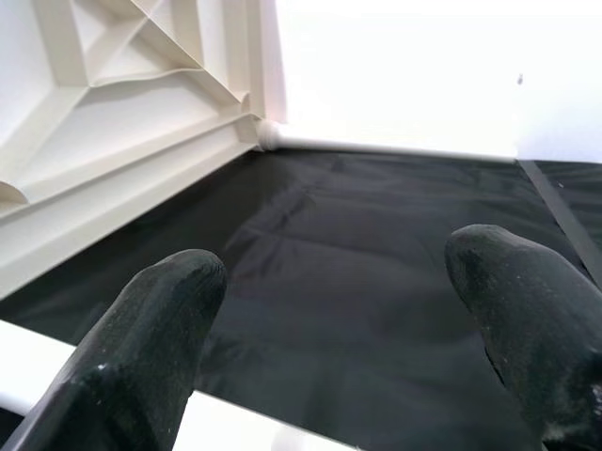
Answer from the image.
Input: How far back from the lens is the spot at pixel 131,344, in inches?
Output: About 2.4in
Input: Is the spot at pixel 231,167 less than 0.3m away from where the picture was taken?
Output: No
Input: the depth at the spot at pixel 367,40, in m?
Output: About 0.584m
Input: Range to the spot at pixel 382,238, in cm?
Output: About 35.5cm
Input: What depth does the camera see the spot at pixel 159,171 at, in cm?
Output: About 46.5cm
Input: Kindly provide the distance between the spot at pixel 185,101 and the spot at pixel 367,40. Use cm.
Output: About 29.3cm
